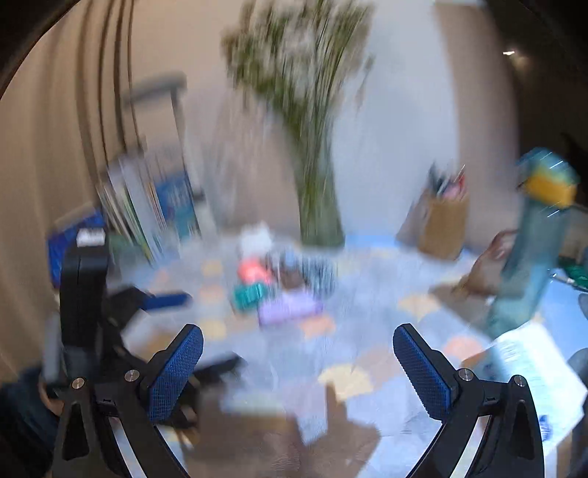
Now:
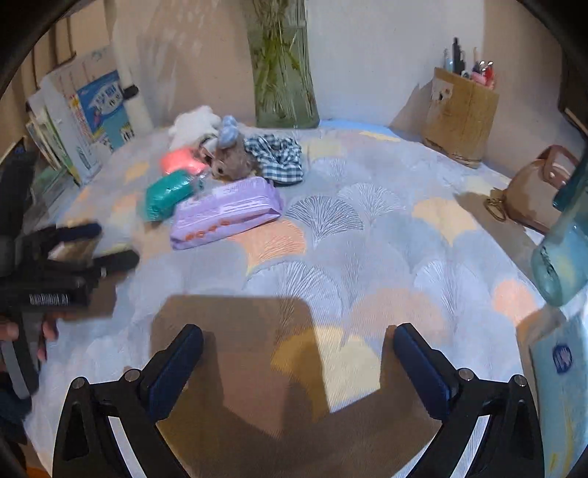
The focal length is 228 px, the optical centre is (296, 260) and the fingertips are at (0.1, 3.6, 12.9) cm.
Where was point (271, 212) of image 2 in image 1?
[316, 310]
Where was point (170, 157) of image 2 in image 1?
[245, 266]
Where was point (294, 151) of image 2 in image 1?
[328, 271]
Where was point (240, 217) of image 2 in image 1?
[300, 312]
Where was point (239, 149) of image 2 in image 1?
[296, 272]
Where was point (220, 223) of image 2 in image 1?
[289, 316]
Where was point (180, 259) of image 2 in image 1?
[265, 335]
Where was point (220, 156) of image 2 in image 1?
[284, 274]
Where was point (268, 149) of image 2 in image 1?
[313, 271]
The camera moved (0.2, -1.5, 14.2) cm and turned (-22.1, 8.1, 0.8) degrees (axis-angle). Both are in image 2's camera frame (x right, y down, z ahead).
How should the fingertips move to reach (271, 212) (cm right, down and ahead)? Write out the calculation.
Same point in image 1: (316, 310)
Lens distortion: too large to triangulate
Depth ≈ 15.6 cm
Right of the camera = (x − centre x) × depth / focal length = (271 − 296) × 15.6 / 228 = -1.7 cm
Down from the camera = (y − centre y) × depth / focal length = (212 − 260) × 15.6 / 228 = -3.3 cm
Offset = (right, down, depth) − fingertips = (-1.7, -3.3, 15.6) − (0.1, 3.6, 12.9) = (-1.8, -6.9, 2.7) cm
Is that point where the fingertips would close? no
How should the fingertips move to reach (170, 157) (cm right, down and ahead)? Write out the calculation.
Same point in image 1: (245, 266)
Lens distortion: too large to triangulate
Depth ≈ 20.9 cm
Right of the camera ≈ -14.2 cm
Down from the camera ≈ -11.7 cm
Offset = (right, down, depth) − fingertips = (-14.2, -11.7, 20.9) − (0.1, 3.6, 12.9) = (-14.3, -15.3, 8.0) cm
Is that point where the fingertips would close? no
